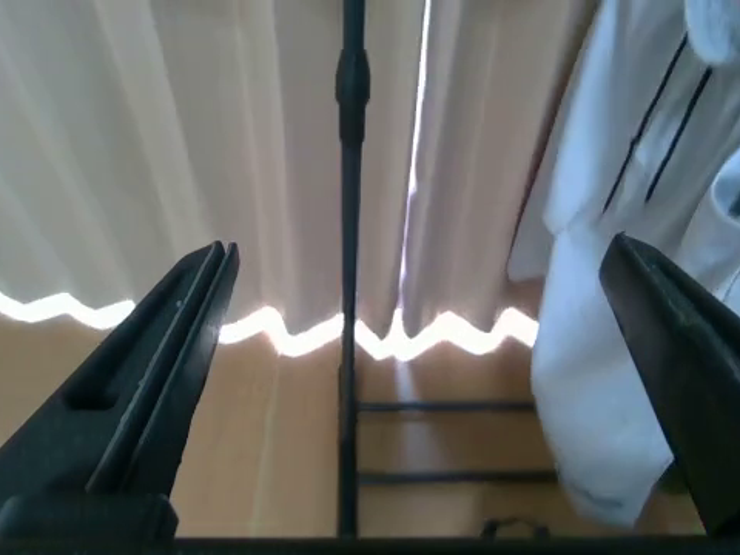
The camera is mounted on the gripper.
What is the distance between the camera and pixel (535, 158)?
0.888 m

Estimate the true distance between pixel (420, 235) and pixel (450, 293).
0.214 m

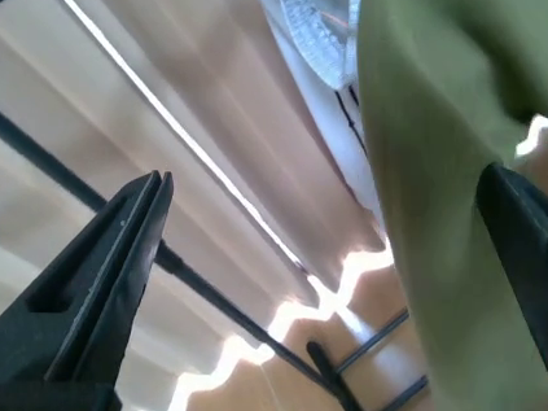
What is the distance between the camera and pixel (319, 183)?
1.033 m

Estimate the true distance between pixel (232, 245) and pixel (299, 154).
0.283 m

